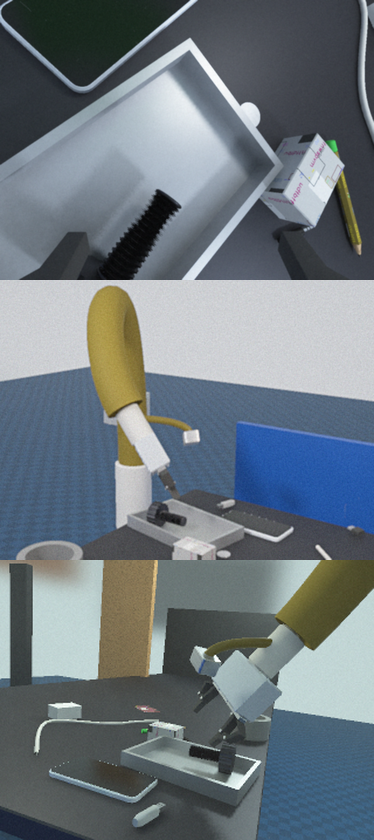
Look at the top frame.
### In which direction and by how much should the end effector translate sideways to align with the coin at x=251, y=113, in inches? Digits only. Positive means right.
+2.4

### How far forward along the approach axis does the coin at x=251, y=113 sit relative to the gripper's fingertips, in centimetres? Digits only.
12.6

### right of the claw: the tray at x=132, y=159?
No.

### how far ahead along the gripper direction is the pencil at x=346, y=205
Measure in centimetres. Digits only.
11.5

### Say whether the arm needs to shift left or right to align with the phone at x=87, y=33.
left

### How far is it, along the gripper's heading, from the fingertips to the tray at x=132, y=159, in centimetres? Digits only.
6.9

